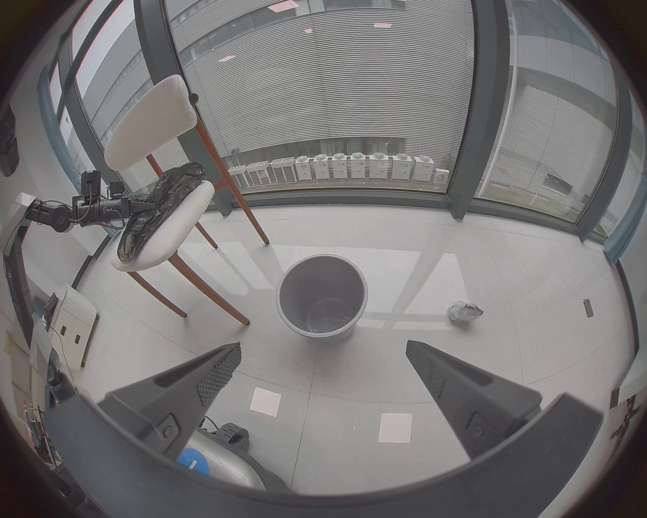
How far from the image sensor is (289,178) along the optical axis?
3.253ft

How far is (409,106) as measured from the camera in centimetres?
56.6

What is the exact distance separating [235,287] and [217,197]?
0.651 m

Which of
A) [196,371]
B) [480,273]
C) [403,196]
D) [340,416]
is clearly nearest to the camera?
[196,371]

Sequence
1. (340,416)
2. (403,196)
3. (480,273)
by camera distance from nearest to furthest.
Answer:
(340,416)
(480,273)
(403,196)

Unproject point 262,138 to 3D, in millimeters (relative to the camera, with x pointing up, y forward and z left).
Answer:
(649, 803, 324)

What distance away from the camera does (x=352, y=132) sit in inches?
28.70

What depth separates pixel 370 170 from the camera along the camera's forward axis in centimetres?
87.2

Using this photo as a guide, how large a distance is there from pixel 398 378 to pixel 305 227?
30.57 inches

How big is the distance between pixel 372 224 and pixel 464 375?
0.869 m

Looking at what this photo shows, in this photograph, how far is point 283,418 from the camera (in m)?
0.422

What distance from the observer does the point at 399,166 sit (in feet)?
2.676

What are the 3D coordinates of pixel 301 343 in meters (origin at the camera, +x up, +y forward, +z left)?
(-0.290, 0.570, 0.074)

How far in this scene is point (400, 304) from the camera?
1.982ft

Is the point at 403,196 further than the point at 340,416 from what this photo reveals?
Yes

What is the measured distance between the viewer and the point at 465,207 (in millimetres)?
756

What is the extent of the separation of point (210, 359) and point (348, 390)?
548 millimetres

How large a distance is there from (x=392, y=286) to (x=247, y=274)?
0.635m

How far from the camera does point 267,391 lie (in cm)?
47.9

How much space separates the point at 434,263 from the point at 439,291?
134 mm

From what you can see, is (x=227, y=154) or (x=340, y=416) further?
(x=227, y=154)

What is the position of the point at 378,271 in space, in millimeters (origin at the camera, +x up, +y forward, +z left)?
(-49, 700, -231)

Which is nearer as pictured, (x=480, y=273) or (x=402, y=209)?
(x=480, y=273)
